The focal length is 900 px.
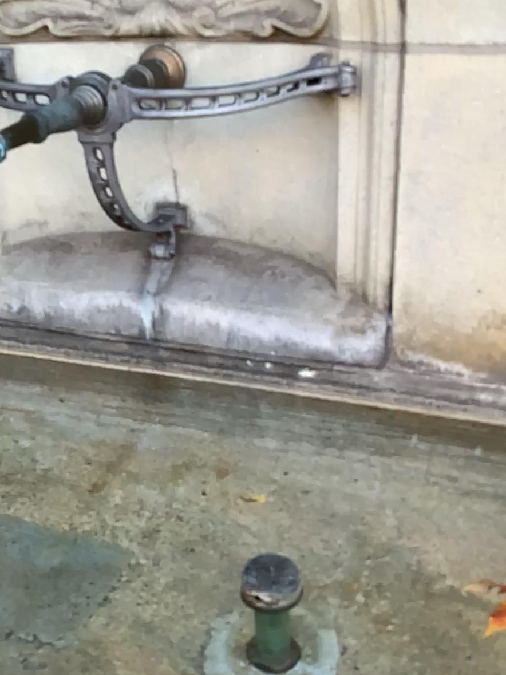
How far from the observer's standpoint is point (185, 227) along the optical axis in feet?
5.82

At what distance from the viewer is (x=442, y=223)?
1.48 metres

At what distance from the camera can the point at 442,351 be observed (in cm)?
157

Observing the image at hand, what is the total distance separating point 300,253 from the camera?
1.68 meters

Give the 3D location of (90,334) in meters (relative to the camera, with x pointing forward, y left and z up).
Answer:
(1.79, 0.33, 0.01)

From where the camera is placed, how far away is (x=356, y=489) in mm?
1603

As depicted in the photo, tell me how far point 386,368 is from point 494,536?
34 centimetres

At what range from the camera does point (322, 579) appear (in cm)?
137

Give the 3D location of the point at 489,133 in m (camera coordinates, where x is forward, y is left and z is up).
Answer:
(1.39, -0.36, 0.31)

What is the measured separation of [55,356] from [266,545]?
617 mm

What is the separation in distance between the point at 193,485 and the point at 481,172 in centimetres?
88

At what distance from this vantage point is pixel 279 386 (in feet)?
5.61

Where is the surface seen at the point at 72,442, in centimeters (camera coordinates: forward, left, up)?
(194, 39, -23)

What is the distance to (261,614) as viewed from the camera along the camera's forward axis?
1.20 meters

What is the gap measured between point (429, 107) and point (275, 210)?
1.23 ft

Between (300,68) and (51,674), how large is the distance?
0.99 metres

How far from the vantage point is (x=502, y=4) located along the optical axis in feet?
4.27

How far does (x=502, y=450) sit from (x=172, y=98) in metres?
0.84
